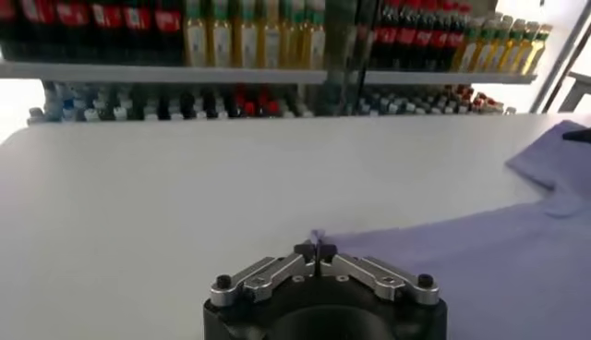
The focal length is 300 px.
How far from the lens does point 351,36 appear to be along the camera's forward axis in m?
0.868

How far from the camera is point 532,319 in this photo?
0.215 m

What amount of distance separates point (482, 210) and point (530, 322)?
13.7 cm

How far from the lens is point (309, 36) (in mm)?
930

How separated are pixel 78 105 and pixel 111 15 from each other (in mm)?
332

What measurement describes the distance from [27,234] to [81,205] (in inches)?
1.62

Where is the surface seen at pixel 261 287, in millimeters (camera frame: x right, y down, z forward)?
(-18, 61, 160)

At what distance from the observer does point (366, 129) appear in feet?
1.503

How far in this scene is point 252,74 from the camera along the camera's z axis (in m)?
0.908

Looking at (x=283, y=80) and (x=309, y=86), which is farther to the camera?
(x=309, y=86)

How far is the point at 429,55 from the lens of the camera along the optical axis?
1.106 meters

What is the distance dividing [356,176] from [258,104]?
73.6 cm

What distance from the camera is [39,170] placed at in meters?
0.292

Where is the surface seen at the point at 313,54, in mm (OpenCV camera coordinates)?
(54, -371, 956)

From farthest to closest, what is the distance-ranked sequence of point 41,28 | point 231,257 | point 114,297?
1. point 41,28
2. point 231,257
3. point 114,297

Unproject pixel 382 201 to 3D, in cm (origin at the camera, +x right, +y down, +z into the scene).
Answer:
(9.0, 3.2, 31.7)

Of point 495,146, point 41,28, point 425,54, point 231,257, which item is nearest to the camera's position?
point 231,257

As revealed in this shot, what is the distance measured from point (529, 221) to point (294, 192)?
246 millimetres

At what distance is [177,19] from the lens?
801mm

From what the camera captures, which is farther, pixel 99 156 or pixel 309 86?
pixel 309 86

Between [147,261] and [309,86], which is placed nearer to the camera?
[147,261]

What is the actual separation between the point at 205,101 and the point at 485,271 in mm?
983

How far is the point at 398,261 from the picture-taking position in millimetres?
265
